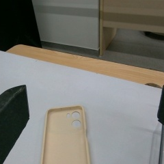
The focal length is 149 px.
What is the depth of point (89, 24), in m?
1.454
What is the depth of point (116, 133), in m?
0.274
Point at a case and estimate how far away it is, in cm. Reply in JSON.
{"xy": [66, 139], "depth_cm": 27.2}
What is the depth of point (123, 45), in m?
1.795
